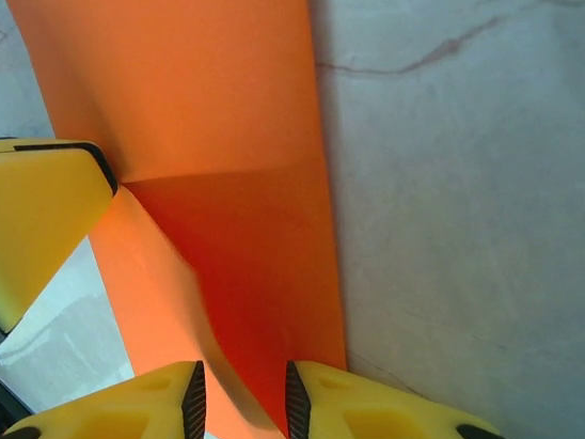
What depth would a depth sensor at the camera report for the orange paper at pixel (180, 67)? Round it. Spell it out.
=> Eight centimetres
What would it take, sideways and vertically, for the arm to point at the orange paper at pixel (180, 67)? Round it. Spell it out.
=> Left: one centimetre and up: six centimetres
